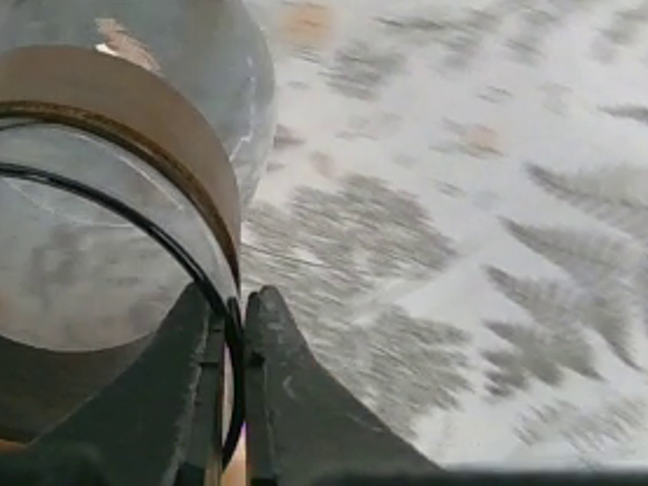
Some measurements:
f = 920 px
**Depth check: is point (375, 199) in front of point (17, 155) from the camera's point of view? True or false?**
false

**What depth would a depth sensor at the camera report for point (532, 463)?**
That's 0.345 metres.

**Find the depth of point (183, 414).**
The depth is 0.091 metres.

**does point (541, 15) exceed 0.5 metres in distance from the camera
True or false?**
false

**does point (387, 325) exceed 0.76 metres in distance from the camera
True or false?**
false

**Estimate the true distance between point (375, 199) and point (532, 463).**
roughly 0.122 metres

